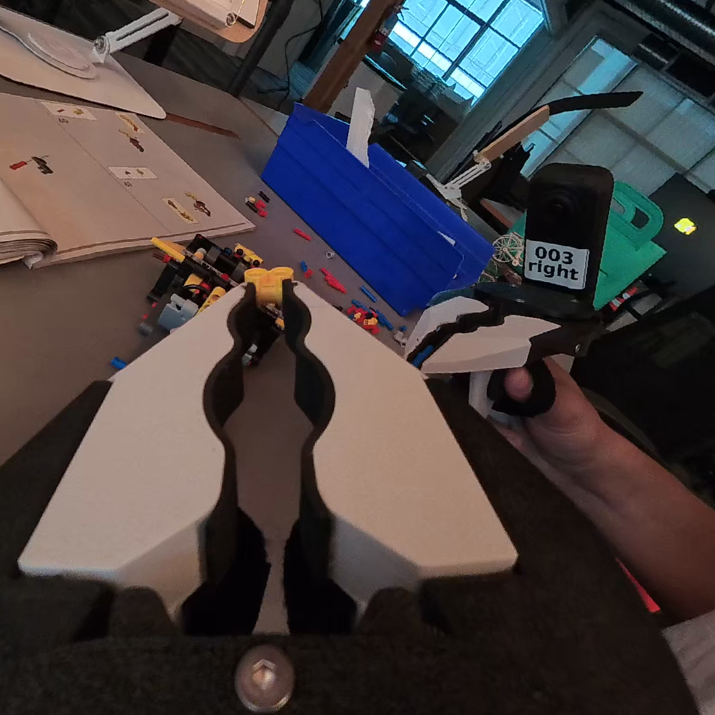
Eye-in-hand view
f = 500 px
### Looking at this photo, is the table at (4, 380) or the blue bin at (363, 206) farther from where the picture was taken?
the blue bin

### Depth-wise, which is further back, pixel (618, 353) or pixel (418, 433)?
pixel (618, 353)

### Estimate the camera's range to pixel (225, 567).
8.6 inches

